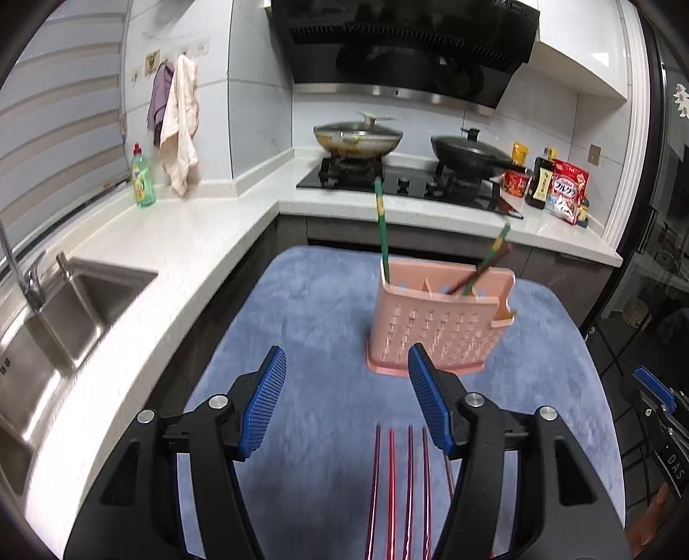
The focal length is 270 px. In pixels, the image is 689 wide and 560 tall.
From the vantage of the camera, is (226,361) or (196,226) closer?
(226,361)

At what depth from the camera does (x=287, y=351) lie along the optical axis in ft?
1.212

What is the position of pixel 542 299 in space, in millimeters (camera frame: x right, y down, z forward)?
(469, 46, 502)

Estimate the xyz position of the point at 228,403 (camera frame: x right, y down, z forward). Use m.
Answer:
(-0.037, 0.039, 0.072)

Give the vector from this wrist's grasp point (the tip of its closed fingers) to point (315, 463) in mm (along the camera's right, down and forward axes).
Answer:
(-33, 171, 112)

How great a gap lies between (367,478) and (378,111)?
1250mm

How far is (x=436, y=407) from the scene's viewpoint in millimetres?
76

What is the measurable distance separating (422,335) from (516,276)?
26.50 inches

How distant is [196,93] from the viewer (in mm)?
521

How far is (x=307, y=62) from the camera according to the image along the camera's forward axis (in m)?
0.793

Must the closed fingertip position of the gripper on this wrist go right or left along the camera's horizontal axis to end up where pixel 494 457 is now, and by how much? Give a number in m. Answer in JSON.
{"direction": "right", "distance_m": 0.039}

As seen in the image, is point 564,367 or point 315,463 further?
point 564,367

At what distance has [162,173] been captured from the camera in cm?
67.1

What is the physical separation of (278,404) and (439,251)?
24.57 inches

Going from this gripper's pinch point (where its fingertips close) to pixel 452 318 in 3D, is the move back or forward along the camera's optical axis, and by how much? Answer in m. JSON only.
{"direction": "forward", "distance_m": 0.150}

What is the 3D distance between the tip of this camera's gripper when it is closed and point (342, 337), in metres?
0.274

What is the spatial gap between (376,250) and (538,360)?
0.534 metres

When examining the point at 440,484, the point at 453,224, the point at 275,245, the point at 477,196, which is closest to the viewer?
the point at 440,484

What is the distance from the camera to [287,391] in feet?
1.040

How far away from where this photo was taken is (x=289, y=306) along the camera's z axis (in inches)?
17.51

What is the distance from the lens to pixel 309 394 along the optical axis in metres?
0.316

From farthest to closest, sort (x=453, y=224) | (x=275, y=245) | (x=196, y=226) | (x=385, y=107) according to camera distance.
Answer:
(x=385, y=107) > (x=275, y=245) > (x=453, y=224) > (x=196, y=226)

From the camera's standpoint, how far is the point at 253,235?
57.6 centimetres

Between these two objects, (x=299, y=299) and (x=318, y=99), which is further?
(x=318, y=99)

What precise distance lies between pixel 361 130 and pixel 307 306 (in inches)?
25.05

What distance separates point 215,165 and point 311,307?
54.4cm

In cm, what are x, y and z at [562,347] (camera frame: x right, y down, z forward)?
(42.9, 13.5, 38.0)
